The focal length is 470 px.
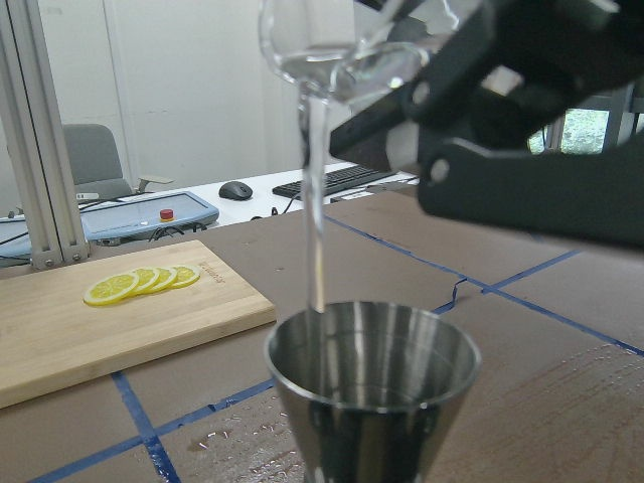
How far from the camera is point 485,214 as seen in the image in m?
0.096

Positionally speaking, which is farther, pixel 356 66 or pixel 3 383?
pixel 3 383

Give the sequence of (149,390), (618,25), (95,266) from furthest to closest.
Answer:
(95,266), (149,390), (618,25)

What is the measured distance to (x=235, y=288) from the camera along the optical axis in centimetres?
52.0

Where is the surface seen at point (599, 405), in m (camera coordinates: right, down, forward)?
(0.216, 0.126, 0.364)

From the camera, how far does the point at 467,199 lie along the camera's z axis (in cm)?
9.7

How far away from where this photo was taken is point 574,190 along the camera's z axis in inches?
3.07

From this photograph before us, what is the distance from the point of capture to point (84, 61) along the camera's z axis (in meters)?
2.216

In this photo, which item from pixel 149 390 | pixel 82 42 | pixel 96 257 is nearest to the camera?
pixel 149 390

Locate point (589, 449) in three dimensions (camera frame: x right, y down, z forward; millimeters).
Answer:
(184, 142, 322)

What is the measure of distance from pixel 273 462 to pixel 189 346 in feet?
0.534

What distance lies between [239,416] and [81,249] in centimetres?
39.0

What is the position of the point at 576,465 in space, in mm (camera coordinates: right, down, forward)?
(168, 147, 309)

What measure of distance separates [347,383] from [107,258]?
20.71 inches

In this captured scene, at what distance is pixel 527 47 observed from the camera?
4.22 inches

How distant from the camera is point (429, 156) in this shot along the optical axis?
0.103 metres

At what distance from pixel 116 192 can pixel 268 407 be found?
6.213ft

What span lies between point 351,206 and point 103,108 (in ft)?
6.385

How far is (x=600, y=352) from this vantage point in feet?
1.404

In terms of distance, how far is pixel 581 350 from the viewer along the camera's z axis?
432 mm

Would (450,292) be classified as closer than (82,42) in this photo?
Yes

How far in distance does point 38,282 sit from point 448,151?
56.7 centimetres

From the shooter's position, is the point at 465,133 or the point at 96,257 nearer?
the point at 465,133
